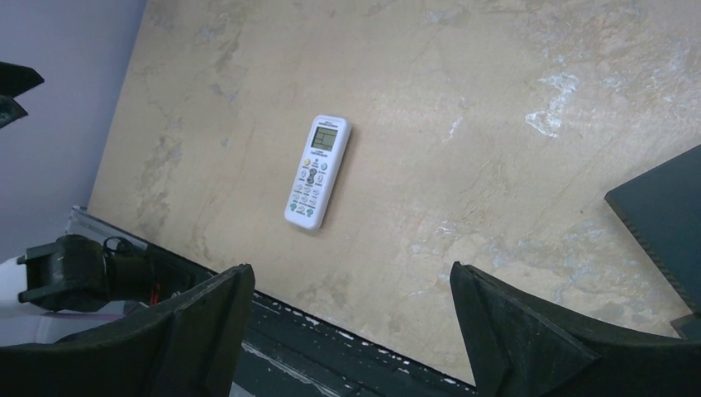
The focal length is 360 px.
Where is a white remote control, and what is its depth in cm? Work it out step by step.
Position in the image: (322, 155)
Edge pixels: (300, 225), (334, 117)
Apparent span = √((334 - 300)² + (225 - 117)²) = 113 px
True span ≈ 13.0 cm
Depth = focal length × true span / apparent span = 360 × 13.0 / 113 = 41.4 cm
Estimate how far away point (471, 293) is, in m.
0.124
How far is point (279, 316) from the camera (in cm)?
42.7
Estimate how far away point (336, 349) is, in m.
0.385
